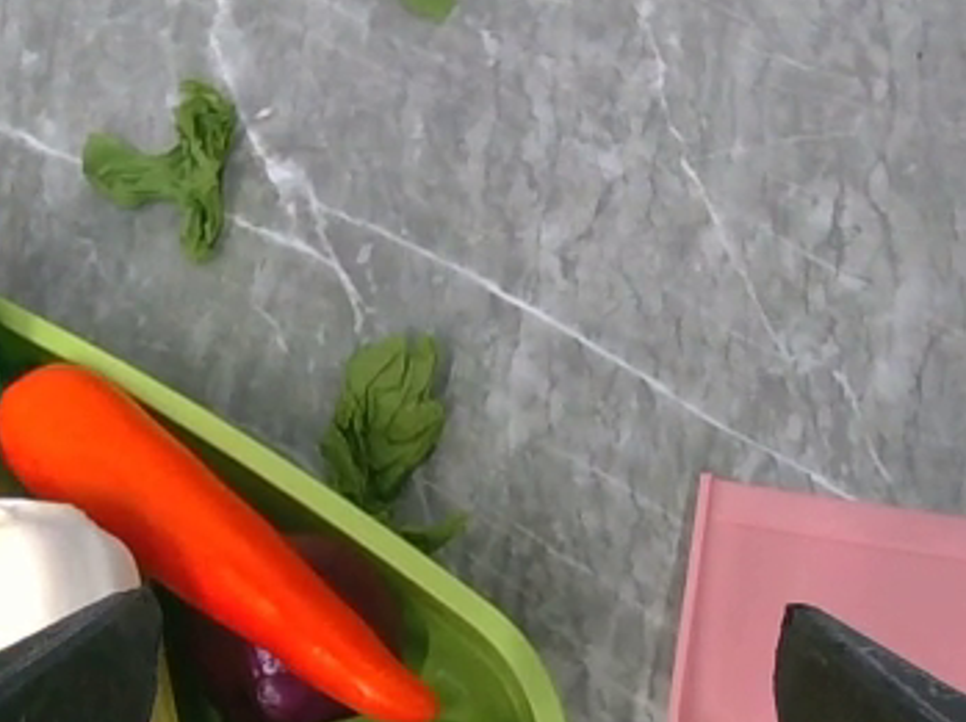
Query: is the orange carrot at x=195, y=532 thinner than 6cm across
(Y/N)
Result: Y
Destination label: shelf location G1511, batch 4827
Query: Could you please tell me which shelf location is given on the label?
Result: The shelf location is G1511.
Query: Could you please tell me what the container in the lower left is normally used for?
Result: Holding or storing things
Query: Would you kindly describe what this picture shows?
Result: A green container holding a bright orange-red carrot-like item and other objects sits on a grey marbled surface, with green leafy pieces scattered nearby, a pink flat object at the lower right and dark gripper tips at the bottom corners.
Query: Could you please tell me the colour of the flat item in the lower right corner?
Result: It is pink.
